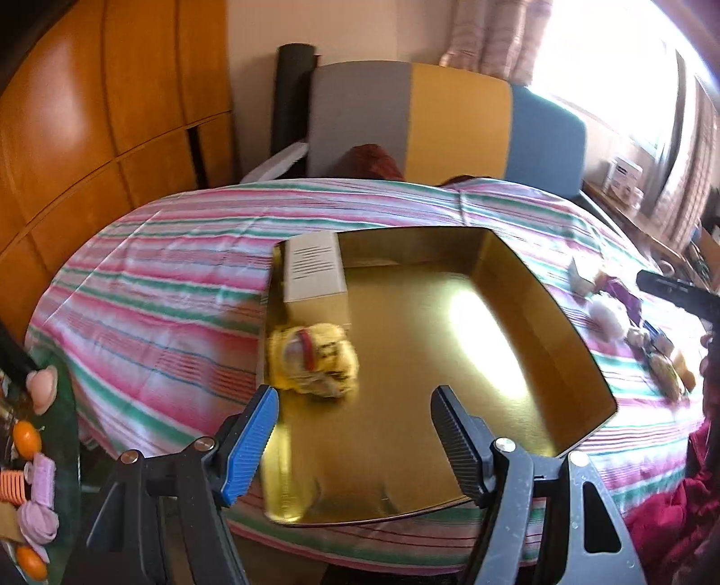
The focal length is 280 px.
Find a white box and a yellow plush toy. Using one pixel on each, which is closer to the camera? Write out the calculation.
White box: pixel (314, 269), depth: about 24.8 cm
Yellow plush toy: pixel (314, 365), depth: about 19.6 cm
Depths: 19.6 < 24.8
Closer to the camera: yellow plush toy
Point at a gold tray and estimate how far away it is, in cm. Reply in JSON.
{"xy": [398, 405], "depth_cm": 21.9}
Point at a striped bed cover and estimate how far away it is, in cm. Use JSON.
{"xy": [157, 293], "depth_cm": 31.6}
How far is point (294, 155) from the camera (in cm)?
83.3
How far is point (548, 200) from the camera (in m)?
0.458
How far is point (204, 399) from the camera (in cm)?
21.5
